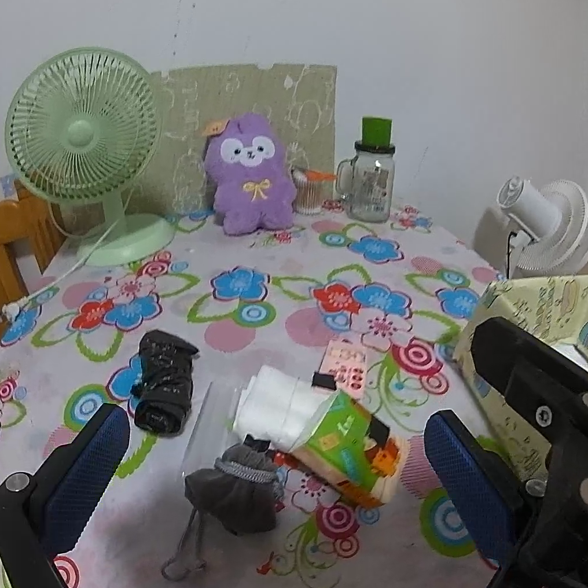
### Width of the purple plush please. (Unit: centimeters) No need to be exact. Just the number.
12

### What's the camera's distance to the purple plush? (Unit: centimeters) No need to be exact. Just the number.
54

